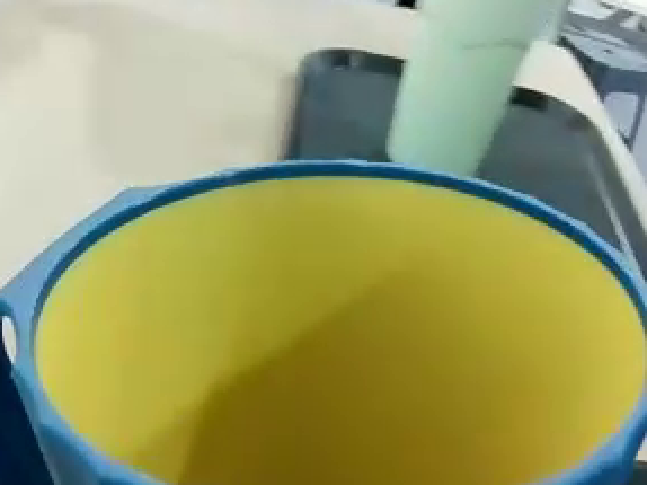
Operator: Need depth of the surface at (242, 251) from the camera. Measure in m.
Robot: ~0.119 m.
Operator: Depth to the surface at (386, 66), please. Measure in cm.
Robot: ~69.4 cm.
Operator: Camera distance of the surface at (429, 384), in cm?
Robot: ~12.6 cm.
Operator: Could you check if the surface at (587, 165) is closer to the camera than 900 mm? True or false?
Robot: True.
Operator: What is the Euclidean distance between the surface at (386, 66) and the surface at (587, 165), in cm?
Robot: ~19.0 cm.
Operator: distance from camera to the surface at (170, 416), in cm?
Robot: ~11.8 cm.
